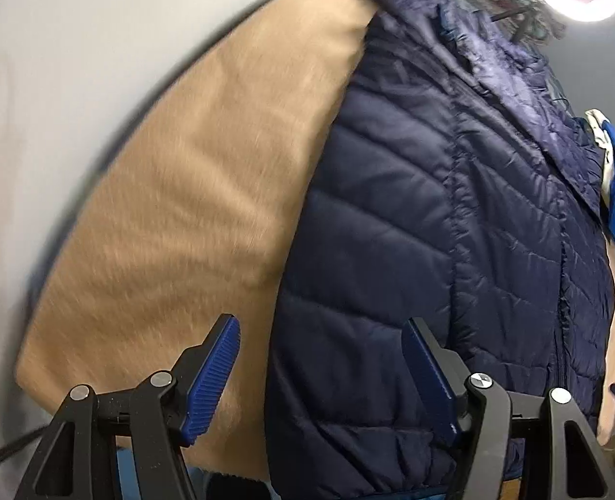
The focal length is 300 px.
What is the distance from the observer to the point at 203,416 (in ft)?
0.23

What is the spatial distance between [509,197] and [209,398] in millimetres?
283

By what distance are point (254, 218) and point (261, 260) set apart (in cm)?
2.3

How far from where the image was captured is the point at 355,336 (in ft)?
0.45

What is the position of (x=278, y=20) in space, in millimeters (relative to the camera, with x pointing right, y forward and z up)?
(-28, 205, 201)

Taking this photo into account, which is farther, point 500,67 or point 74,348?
point 500,67

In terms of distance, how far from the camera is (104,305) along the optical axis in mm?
118

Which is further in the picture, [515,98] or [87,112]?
[515,98]

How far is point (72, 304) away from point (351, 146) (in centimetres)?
18.4

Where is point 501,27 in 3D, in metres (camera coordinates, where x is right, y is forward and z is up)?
(0.456, 0.444, 0.529)

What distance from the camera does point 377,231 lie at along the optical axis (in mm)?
162

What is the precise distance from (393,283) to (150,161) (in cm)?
14.8

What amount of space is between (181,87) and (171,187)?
71 millimetres

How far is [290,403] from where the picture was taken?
0.12m

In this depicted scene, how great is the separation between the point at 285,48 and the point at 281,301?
19.4 cm

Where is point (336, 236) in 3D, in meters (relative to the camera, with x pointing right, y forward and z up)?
(0.015, 0.156, 0.007)

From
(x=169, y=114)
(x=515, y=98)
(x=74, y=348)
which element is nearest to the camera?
(x=74, y=348)

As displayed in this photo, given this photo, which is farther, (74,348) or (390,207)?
(390,207)

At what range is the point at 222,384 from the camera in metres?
0.09

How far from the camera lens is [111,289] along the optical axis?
121mm

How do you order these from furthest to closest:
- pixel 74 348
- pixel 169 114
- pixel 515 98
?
pixel 515 98, pixel 169 114, pixel 74 348

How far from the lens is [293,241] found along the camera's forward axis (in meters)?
0.15

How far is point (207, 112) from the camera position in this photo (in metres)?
0.16
